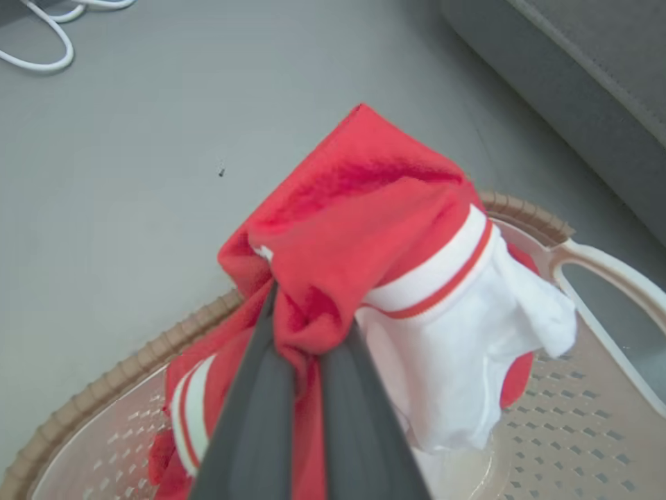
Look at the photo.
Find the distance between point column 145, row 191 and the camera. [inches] ~12.7 inches
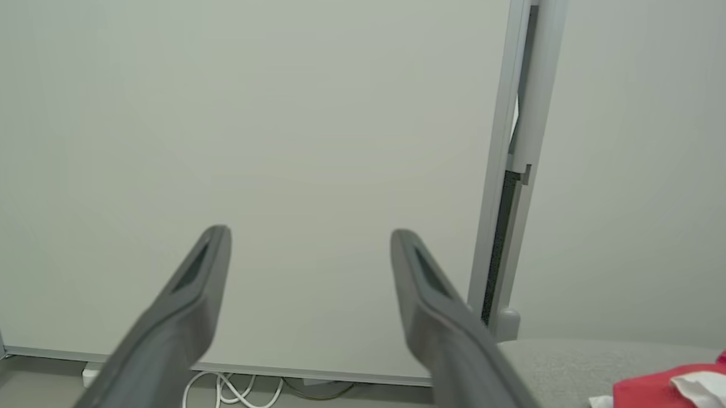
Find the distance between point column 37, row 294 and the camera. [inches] ~28.9 inches
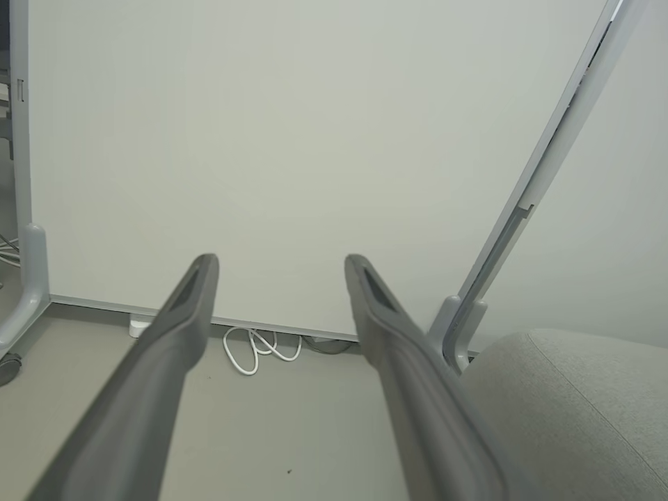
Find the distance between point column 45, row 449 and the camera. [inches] ~19.5 inches
